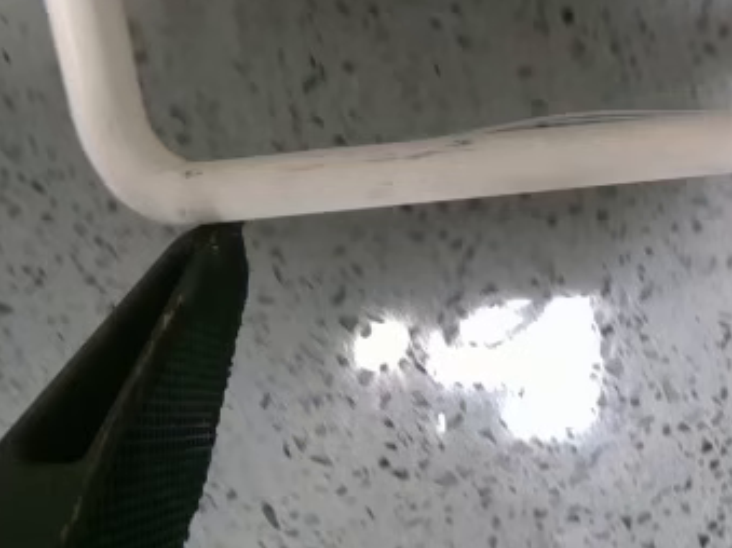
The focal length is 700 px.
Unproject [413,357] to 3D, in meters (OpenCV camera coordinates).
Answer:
(0.012, 0.020, 0.166)

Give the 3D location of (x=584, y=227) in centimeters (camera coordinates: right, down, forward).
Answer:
(5.0, -1.1, 15.5)

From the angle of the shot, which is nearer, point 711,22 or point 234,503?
point 711,22

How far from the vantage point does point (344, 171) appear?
117 millimetres

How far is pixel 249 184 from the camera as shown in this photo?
0.396 ft

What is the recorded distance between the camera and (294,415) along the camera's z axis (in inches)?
6.81

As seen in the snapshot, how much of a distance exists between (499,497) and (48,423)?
12.4cm

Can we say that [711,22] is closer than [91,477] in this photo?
No

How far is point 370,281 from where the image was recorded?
0.532ft

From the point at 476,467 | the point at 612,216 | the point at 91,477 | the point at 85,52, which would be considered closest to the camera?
the point at 91,477

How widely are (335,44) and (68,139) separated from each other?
6.2 cm

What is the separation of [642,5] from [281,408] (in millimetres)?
123

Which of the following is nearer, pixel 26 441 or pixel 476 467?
pixel 26 441

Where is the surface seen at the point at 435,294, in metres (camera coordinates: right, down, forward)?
(0.017, 0.005, 0.162)

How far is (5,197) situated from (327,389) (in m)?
0.083

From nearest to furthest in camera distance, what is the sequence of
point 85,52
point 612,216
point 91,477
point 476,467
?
point 91,477 → point 85,52 → point 612,216 → point 476,467

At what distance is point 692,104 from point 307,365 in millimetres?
106

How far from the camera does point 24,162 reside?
0.526 feet

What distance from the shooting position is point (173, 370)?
0.092 metres

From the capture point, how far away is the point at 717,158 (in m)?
0.110

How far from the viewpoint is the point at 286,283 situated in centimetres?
16.4

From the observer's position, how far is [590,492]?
174 millimetres

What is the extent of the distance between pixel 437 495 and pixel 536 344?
0.155ft
